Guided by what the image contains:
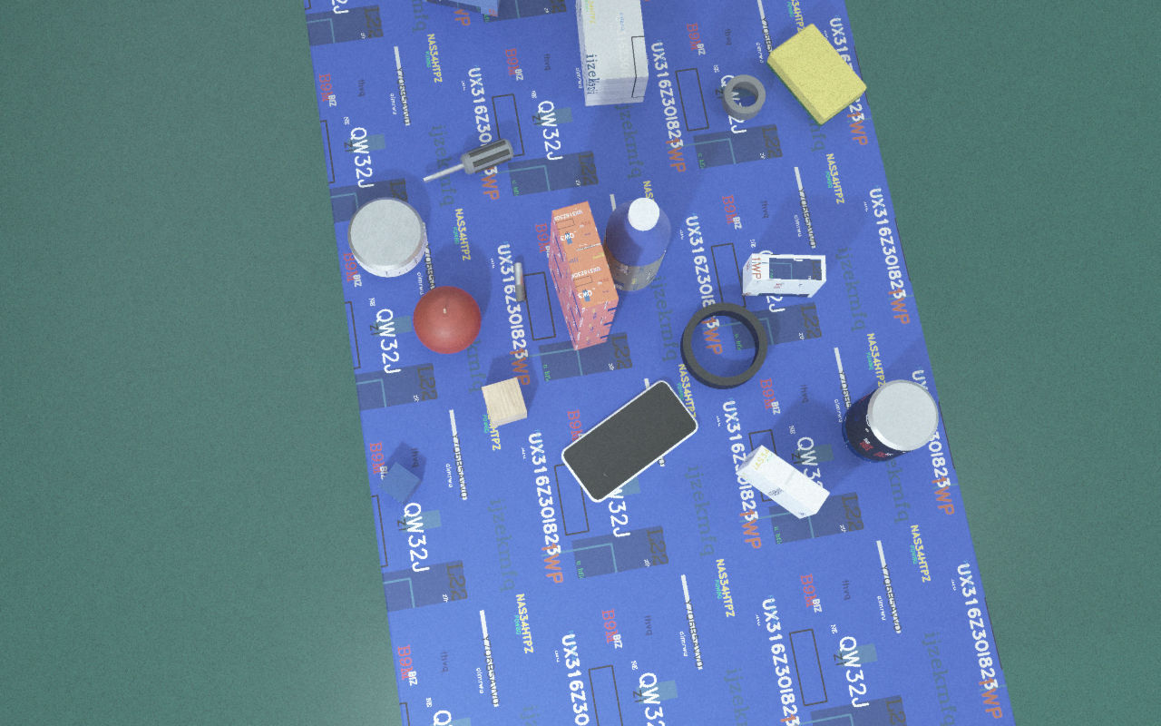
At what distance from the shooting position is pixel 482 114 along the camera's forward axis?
1.361 meters

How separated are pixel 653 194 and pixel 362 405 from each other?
41.0 cm

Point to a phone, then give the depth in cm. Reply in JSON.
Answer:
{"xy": [629, 441], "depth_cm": 128.1}

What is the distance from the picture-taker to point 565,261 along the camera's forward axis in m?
1.154

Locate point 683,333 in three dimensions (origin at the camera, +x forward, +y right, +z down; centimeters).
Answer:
(130.2, 11.5, -3.3)

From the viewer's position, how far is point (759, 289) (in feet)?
4.282

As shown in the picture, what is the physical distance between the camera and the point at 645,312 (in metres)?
1.321

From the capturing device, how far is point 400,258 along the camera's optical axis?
128.5 cm

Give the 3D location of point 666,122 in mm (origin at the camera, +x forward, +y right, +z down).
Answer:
(1370, 101, -283)

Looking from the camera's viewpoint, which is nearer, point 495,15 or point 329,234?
point 495,15

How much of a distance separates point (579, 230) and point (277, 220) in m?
1.269

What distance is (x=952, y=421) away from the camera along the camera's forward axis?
2235 mm

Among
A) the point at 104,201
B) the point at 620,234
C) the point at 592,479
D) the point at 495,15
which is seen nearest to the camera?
the point at 620,234

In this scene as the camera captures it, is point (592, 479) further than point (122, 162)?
No

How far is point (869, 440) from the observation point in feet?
4.004

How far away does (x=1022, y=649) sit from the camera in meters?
2.153

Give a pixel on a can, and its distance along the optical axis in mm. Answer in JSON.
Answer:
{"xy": [387, 237], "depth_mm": 1289}

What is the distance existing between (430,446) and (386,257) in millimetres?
214

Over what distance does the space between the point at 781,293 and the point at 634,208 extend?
0.254 metres
